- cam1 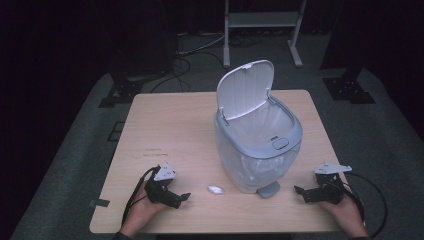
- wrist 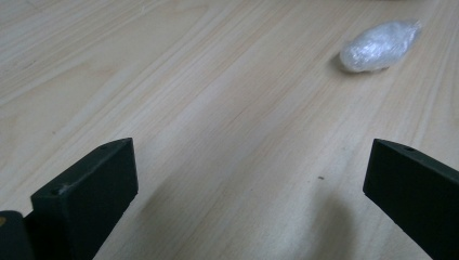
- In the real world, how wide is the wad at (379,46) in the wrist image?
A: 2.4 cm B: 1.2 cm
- A
